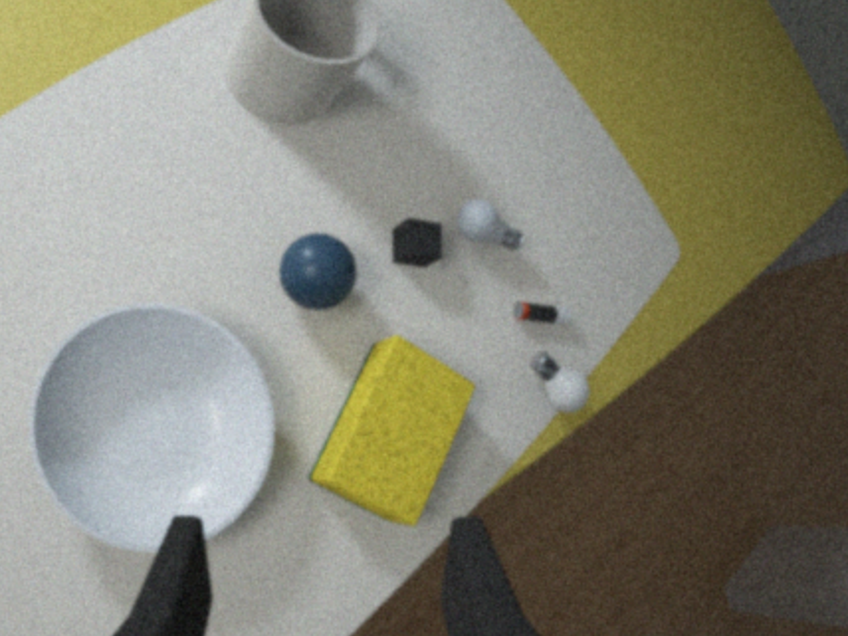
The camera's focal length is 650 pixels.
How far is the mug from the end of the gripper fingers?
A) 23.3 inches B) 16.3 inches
B

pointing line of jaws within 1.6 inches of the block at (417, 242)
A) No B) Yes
A

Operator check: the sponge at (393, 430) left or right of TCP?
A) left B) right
B

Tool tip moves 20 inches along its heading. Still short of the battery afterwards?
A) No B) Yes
A

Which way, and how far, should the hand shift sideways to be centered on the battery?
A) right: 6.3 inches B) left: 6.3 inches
A

